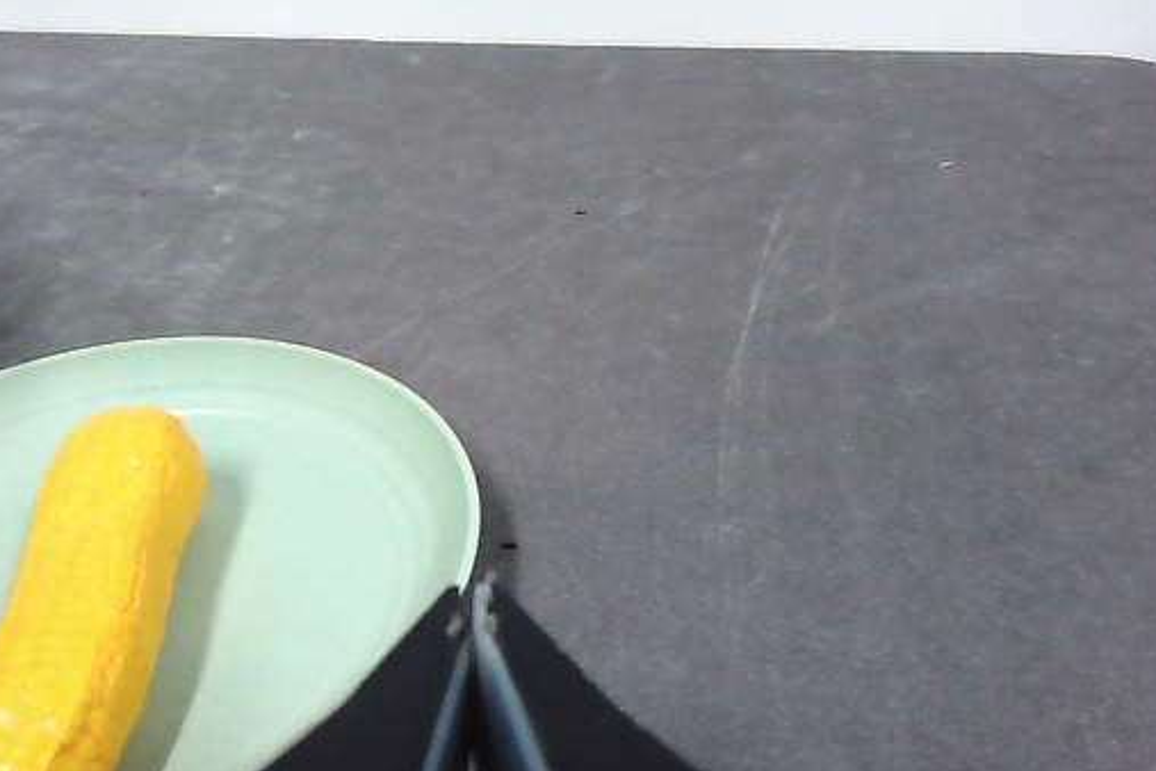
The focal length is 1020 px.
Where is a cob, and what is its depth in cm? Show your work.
Position in the image: (87, 603)
Edges: (10, 591), (163, 643)
Size in pixels = √((163 - 10)² + (643 - 591)²) = 162 px
True size ≈ 3.8 cm
Distance = focal length × true size / size in pixels = 1020 × 3.8 / 162 = 23.9 cm
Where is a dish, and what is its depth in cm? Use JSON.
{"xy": [345, 471], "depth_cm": 32.8}
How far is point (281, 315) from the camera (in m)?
0.43
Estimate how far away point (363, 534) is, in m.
0.31
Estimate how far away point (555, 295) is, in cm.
43.6
